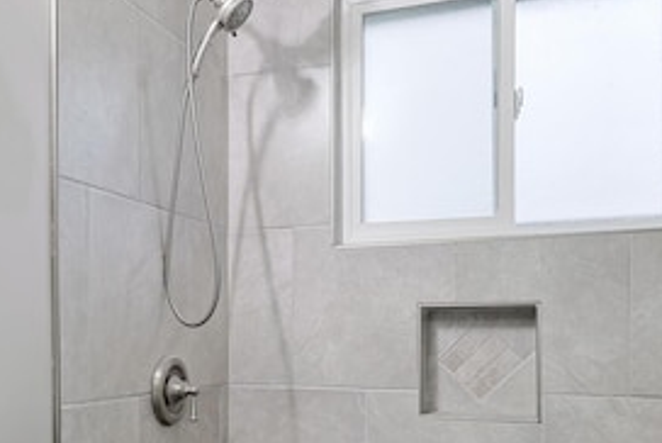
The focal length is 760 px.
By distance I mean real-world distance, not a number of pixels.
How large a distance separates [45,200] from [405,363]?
1.05 metres

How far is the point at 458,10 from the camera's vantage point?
2.22 meters

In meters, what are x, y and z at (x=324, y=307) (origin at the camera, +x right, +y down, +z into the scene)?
(-0.02, 0.24, 2.08)

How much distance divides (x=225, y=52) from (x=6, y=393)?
129 centimetres

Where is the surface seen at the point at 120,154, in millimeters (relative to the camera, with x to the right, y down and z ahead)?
(-464, -145, 1638)

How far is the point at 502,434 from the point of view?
1924 mm

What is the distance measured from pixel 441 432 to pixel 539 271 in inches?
18.6

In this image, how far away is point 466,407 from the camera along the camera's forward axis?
6.63 ft

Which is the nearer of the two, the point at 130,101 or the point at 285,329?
the point at 130,101

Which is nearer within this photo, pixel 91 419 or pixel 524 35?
pixel 91 419

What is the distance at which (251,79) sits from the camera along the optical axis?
2220mm

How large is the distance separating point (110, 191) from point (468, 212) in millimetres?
984

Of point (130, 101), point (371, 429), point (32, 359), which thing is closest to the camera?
point (32, 359)

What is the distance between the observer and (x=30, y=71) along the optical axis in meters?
1.37

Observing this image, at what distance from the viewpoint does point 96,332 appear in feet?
4.91

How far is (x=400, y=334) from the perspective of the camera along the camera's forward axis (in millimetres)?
2015

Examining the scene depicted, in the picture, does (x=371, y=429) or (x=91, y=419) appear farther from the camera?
(x=371, y=429)

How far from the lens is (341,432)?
6.66 ft

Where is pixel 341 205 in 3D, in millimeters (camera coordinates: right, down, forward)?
(23, -38, 2160)

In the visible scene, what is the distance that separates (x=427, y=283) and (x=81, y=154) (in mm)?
962

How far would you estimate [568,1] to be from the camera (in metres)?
2.15

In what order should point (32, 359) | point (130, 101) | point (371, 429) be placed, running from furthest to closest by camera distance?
point (371, 429) > point (130, 101) > point (32, 359)

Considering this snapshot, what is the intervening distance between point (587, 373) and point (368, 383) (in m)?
0.53
